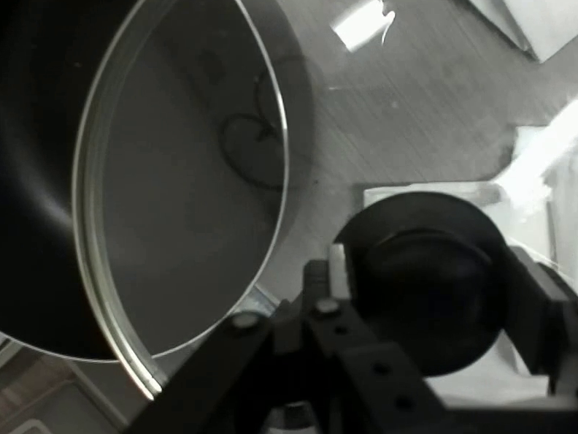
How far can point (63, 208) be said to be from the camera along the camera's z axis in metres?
0.396

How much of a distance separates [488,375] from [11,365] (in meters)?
0.381

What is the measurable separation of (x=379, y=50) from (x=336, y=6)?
36 mm

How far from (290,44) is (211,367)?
0.263 meters

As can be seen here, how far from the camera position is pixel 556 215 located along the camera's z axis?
1.022ft

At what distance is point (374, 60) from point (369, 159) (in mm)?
61

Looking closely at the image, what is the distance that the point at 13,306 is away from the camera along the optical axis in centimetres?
34.0

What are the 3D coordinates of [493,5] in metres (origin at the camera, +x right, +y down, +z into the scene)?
(0.110, -0.113, 0.281)

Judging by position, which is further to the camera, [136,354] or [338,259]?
[136,354]

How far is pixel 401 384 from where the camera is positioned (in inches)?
3.60

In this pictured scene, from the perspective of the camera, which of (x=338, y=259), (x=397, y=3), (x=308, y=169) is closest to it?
(x=338, y=259)

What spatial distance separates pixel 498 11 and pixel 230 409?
266 millimetres

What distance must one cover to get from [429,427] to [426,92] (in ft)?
0.873

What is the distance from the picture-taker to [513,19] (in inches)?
11.09

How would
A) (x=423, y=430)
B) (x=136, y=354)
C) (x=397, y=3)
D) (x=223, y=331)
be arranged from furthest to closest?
(x=397, y=3) > (x=136, y=354) > (x=223, y=331) > (x=423, y=430)

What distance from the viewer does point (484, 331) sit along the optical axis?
0.146 metres

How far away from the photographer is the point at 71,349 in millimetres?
320

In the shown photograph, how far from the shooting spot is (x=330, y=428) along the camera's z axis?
0.376 feet

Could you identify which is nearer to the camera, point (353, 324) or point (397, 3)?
point (353, 324)

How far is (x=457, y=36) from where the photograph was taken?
0.302m

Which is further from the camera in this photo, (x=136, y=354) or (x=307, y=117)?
(x=307, y=117)

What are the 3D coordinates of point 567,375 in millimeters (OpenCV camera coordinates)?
(61, 35, 113)

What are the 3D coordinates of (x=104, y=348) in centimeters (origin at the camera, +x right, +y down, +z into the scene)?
(-10.7, 7.7, 32.2)
